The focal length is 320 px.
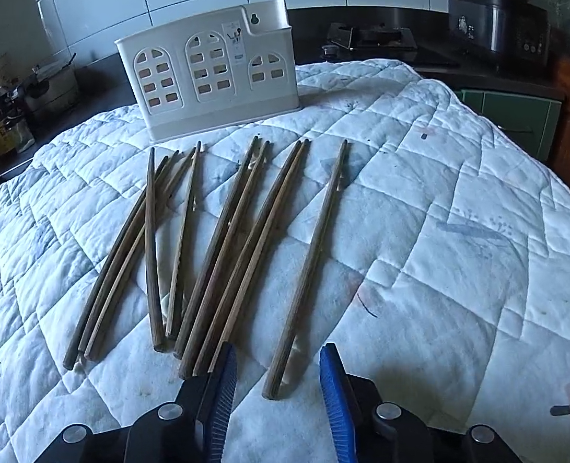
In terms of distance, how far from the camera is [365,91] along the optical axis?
41.3 cm

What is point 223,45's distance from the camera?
0.31 meters

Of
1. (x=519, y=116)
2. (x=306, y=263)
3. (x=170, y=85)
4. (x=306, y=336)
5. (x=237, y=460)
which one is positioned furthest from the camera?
(x=519, y=116)

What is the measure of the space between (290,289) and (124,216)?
171mm

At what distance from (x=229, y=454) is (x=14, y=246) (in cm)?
32.6

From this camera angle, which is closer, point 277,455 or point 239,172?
point 277,455

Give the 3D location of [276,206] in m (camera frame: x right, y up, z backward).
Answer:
(-0.006, 0.018, -0.229)

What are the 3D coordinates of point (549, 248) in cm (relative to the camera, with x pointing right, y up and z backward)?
(19.2, -0.5, -17.5)

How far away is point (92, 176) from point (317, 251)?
0.30m

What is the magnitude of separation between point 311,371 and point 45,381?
0.17 m

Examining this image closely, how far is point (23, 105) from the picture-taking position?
2.170ft

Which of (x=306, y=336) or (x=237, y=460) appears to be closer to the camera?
(x=237, y=460)

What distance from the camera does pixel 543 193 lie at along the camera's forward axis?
0.22 metres

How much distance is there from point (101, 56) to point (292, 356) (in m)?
1.23

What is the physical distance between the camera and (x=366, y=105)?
14.71 inches

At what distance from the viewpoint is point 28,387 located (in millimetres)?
139

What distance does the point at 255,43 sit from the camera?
1.026 feet

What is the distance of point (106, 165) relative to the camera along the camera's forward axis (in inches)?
13.77

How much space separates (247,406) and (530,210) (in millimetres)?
251

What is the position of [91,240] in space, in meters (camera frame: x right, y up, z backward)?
(-0.165, -0.003, -0.240)

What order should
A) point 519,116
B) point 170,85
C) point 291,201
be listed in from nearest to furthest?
point 291,201 → point 170,85 → point 519,116

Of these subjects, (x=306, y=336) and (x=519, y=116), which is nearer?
(x=306, y=336)

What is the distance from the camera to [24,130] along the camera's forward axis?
65.3 cm
